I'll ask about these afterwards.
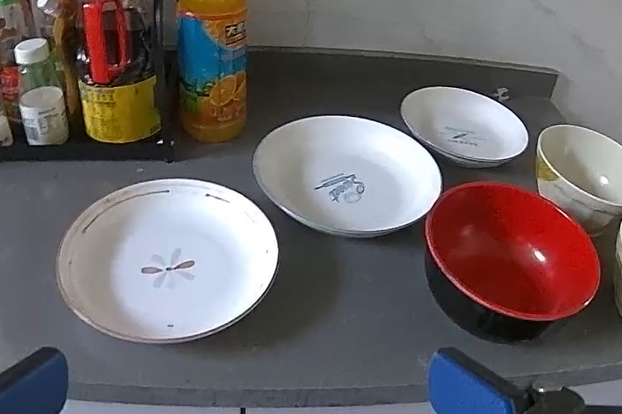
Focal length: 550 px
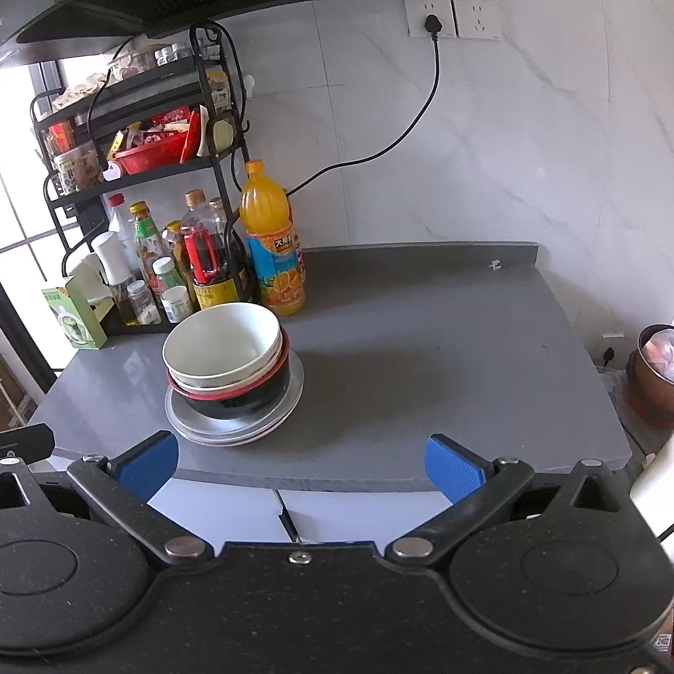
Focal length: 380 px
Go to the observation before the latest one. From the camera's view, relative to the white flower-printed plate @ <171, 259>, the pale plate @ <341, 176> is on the right.
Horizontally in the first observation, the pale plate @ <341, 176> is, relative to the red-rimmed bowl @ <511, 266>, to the left.
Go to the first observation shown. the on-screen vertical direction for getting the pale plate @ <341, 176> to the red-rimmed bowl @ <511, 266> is down
